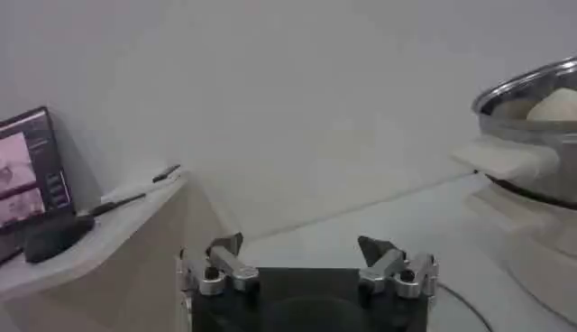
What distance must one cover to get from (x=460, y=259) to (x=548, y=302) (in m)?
0.121

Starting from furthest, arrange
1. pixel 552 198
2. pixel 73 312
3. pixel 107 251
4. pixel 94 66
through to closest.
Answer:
pixel 73 312
pixel 94 66
pixel 107 251
pixel 552 198

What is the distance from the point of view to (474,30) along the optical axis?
54.7 centimetres

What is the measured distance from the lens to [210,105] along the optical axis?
2.076ft

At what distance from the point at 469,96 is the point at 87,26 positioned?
0.782 metres

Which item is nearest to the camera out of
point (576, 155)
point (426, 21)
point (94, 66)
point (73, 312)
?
point (576, 155)

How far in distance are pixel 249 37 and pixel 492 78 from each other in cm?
48.0

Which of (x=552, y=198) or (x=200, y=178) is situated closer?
(x=552, y=198)

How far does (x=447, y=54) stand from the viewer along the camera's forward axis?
56.4 cm

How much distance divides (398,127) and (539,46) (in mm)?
283

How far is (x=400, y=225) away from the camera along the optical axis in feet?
1.825

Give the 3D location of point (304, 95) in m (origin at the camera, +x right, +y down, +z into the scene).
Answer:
(0.036, -0.146, 0.612)

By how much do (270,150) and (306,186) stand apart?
0.114 meters

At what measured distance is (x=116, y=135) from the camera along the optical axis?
66.6 centimetres

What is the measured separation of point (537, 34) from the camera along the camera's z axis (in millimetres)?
540

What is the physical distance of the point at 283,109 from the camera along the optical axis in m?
0.624

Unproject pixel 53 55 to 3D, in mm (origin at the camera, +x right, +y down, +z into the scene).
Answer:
(-491, -234, 622)

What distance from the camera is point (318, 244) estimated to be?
0.604 meters

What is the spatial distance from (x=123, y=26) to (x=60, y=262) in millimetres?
460

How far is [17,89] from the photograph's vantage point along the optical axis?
648mm

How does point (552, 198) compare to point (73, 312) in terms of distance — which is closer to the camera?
point (552, 198)

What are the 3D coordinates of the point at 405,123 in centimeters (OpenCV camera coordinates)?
(24.5, -8.9, 61.3)

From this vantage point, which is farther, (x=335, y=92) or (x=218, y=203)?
(x=218, y=203)
